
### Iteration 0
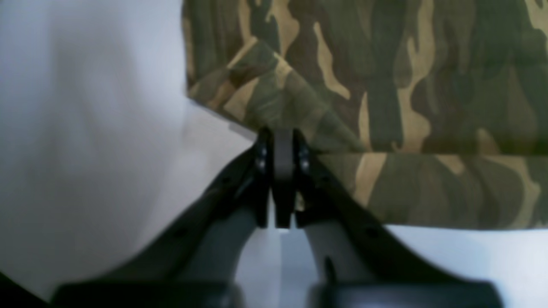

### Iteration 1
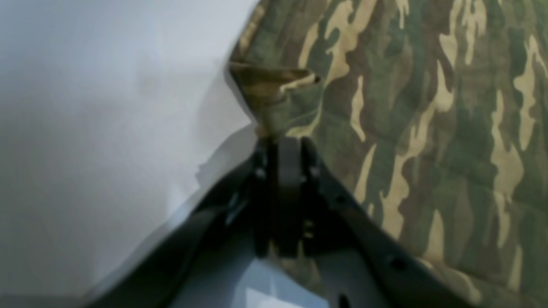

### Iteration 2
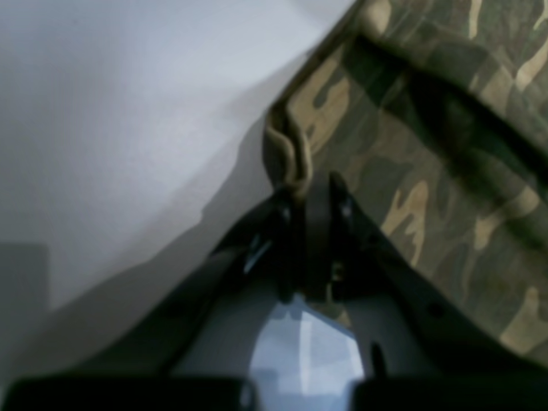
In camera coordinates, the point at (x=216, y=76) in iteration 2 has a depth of 13 cm.

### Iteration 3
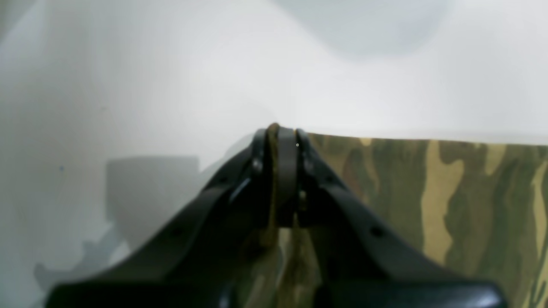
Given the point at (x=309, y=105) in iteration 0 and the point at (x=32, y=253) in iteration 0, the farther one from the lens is the point at (x=32, y=253) in iteration 0.
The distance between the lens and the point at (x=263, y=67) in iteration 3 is 12 cm.
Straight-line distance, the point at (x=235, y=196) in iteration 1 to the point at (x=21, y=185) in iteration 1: 11 cm.
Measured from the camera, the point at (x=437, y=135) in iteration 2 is 16 cm away.
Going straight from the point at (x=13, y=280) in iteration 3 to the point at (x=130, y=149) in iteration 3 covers 8 cm.
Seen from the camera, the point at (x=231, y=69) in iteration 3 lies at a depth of 12 cm.
